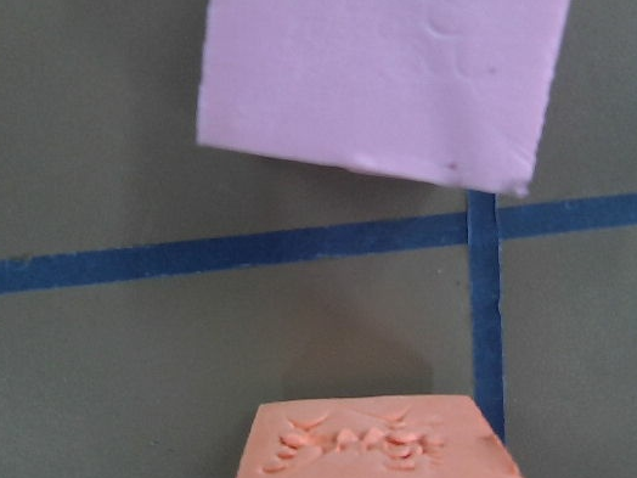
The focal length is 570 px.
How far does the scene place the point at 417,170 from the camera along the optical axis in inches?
4.10

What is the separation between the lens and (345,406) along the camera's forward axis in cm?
14.4

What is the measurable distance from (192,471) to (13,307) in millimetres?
73

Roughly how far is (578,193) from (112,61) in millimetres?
137

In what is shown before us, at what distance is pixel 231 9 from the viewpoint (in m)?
0.098

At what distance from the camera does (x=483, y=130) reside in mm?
103

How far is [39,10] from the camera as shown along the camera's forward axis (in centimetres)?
15.1

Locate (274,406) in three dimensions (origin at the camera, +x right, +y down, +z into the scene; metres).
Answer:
(-0.012, 0.044, 0.148)

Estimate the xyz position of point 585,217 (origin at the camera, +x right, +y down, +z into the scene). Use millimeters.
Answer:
(81, -7, 169)

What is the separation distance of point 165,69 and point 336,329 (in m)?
0.087

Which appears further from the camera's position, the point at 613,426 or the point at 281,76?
the point at 613,426

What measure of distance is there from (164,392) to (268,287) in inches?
1.78

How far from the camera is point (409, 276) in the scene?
169mm

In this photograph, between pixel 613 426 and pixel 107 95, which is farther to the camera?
pixel 613 426

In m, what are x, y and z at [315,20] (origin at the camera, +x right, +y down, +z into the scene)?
(0.000, -0.037, 0.099)

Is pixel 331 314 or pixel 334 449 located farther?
pixel 331 314

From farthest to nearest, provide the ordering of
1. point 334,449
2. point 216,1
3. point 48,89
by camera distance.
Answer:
point 48,89
point 334,449
point 216,1

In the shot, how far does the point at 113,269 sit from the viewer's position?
16.4 cm

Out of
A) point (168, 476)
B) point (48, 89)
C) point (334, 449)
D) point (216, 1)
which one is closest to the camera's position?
point (216, 1)

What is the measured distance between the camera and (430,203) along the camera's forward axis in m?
0.166

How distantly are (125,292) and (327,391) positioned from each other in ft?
0.220

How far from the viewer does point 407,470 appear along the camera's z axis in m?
0.115

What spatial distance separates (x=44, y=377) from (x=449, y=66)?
0.469 ft
